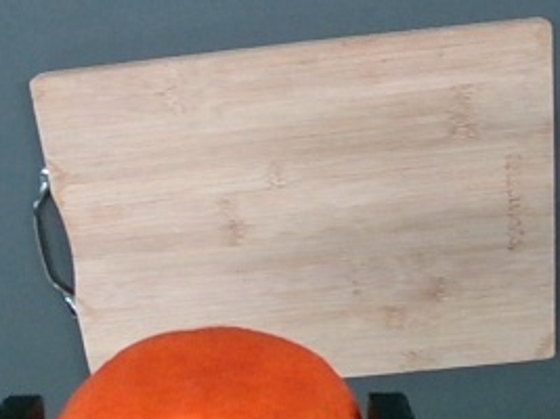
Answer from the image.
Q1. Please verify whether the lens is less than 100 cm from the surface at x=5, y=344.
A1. Yes

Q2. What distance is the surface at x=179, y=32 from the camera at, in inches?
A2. Approx. 20.2 in

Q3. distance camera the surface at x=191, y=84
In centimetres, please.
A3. Approx. 51.2 cm

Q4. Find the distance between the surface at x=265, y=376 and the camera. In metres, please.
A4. Approx. 0.141 m

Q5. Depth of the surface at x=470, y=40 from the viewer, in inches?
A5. Approx. 19.8 in

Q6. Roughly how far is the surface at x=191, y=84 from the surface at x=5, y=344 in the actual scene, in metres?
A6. Approx. 0.244 m

